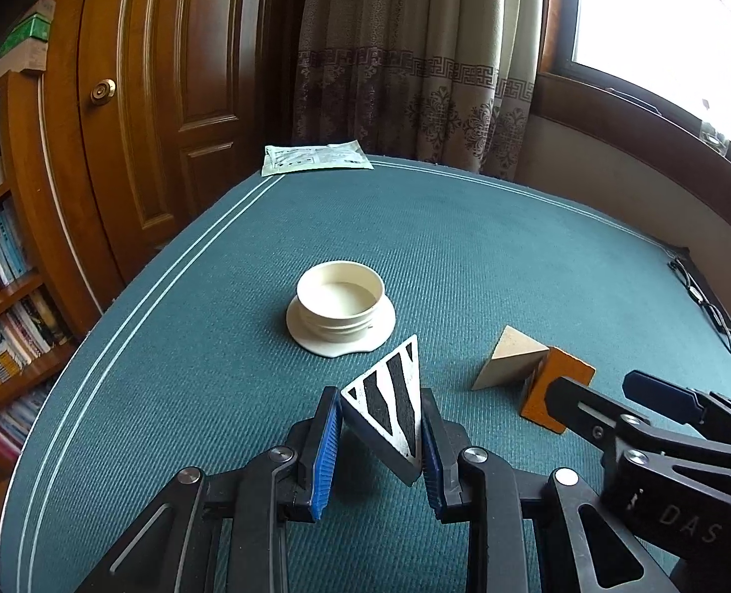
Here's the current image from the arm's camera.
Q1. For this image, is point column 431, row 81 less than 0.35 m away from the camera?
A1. no

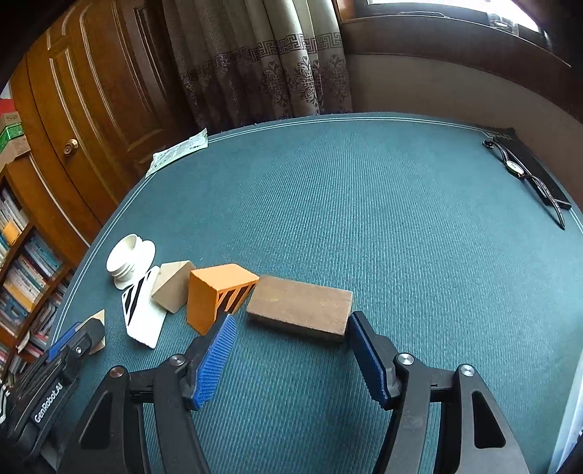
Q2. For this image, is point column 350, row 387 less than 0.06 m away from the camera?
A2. no

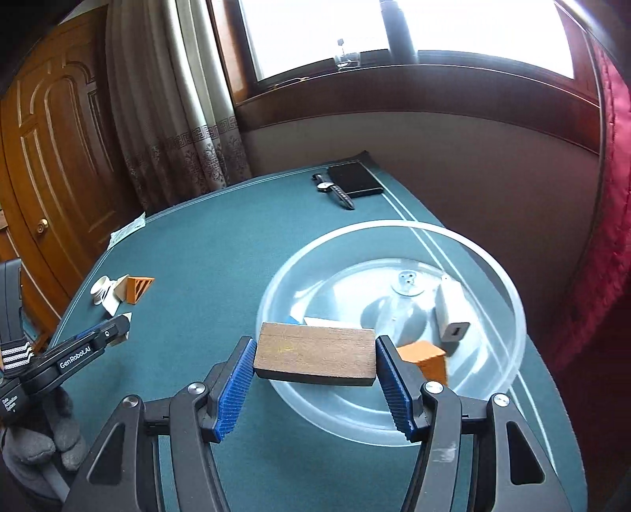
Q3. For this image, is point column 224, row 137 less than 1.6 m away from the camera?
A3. yes

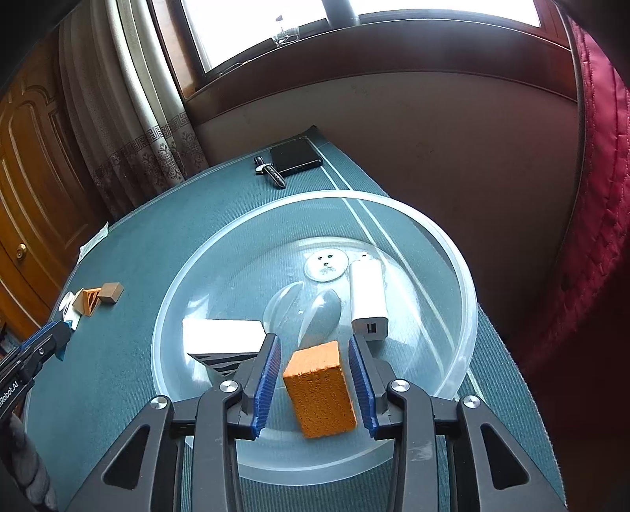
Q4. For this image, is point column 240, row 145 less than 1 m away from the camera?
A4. yes

